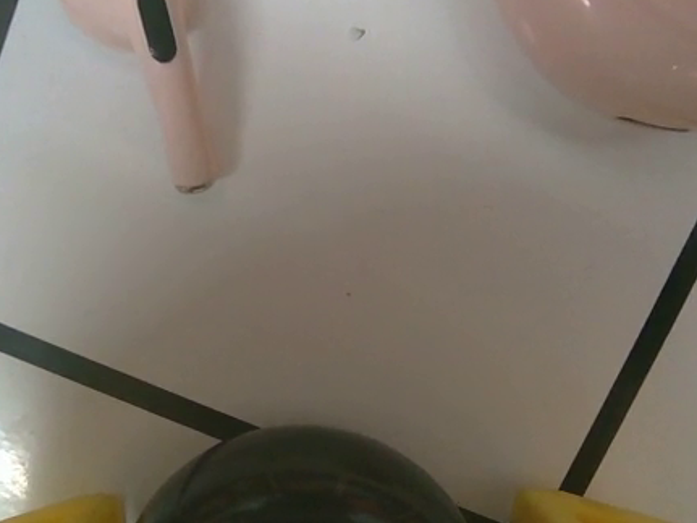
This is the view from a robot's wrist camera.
Input: Estimate the true distance between point (x=388, y=368) and point (x=413, y=12). Measure in m.
Output: 0.048
Input: Estimate the true distance between point (x=151, y=46) and point (x=283, y=360). Measure in m.
Output: 0.044
Input: Estimate the true distance between point (x=191, y=293) and point (x=450, y=144). Measure in m.
Output: 0.041
Input: Depth of point (x=388, y=368) from the viewer? Measure in m.
Output: 0.091
Input: Is point (x=191, y=293) more than 0.05 meters from where the picture was taken?
Output: Yes.
Input: From where this photo was taken, how far away is point (x=450, y=144)? Measure in m.
Output: 0.088
